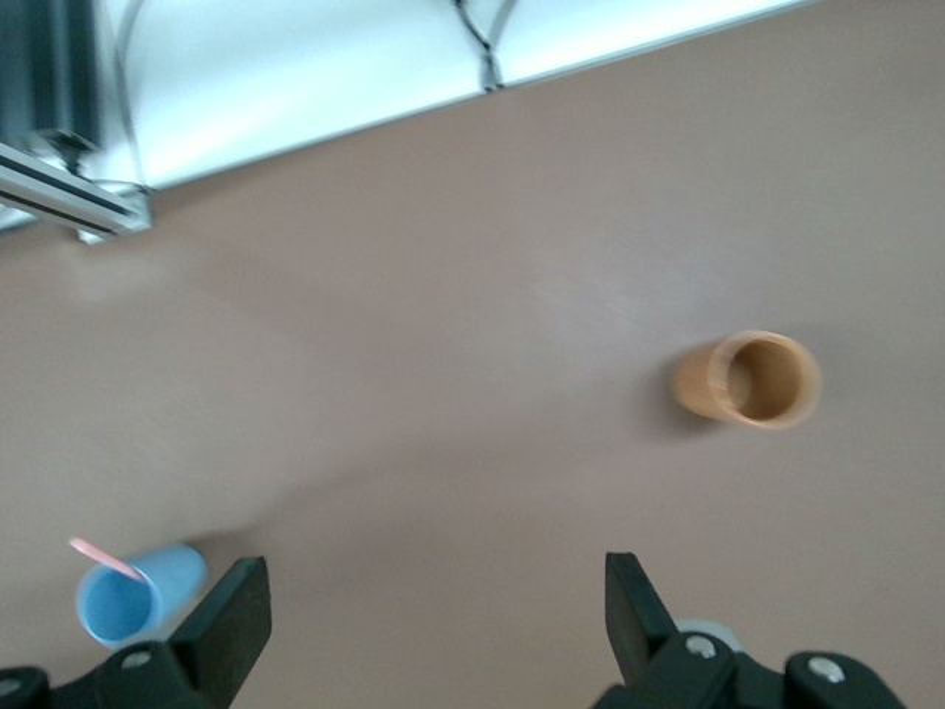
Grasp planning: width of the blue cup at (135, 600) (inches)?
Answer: 2.7 inches
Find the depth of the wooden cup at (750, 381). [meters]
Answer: 0.570 meters
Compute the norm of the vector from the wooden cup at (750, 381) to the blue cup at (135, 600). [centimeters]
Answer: 66.2 centimeters
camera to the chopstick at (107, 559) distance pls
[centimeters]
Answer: 53.7 centimeters
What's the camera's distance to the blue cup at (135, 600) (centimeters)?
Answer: 57.8 centimeters
